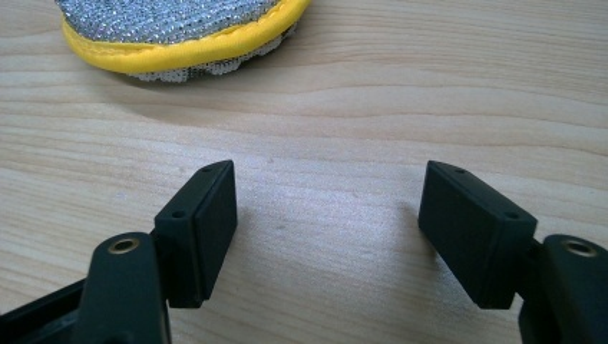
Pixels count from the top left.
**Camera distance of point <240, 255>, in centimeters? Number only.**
10.1

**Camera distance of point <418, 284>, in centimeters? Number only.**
9.7

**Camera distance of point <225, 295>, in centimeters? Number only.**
9.5

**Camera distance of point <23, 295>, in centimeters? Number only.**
9.5

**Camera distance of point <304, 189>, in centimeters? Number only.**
11.2

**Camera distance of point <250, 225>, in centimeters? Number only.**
10.6

